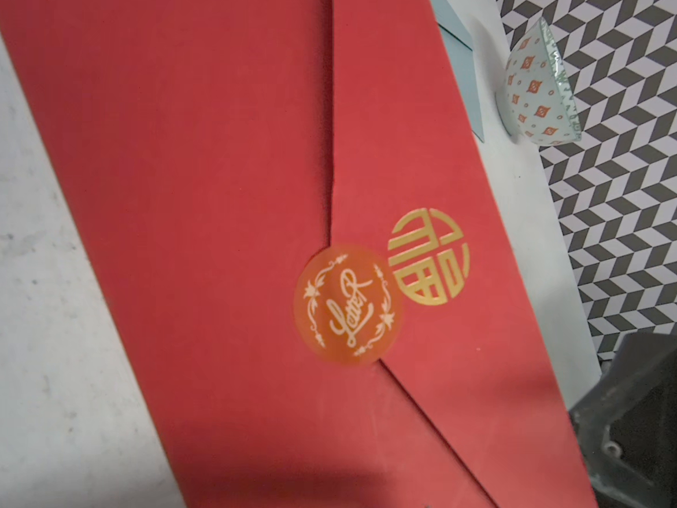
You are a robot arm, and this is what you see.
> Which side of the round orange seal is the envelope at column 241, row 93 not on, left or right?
Right
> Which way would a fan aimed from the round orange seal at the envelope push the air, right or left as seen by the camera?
Left
